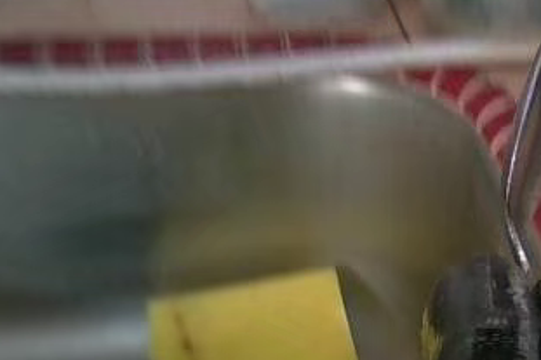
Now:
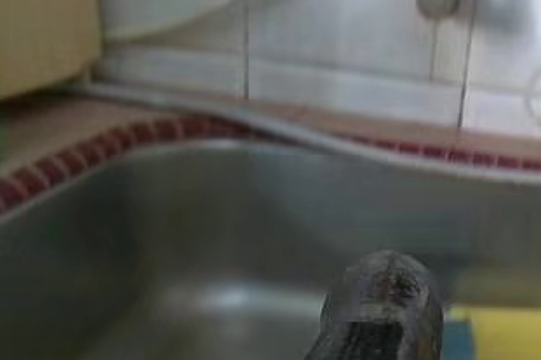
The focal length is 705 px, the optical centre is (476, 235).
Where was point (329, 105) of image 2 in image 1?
out of view
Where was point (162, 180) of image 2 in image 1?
out of view
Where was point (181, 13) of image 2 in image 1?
out of view
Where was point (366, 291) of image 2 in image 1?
on the gripper
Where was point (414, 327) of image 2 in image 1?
on the gripper
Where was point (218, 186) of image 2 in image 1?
out of view
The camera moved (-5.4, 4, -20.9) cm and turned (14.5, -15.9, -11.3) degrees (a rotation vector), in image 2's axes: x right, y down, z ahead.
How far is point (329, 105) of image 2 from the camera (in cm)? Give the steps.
Same point in image 1: out of view, so can't triangulate
Depth by eye ≈ 60.5 cm
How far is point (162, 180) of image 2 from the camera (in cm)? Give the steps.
Same point in image 1: out of view, so can't triangulate
Depth by eye ≈ 51.0 cm
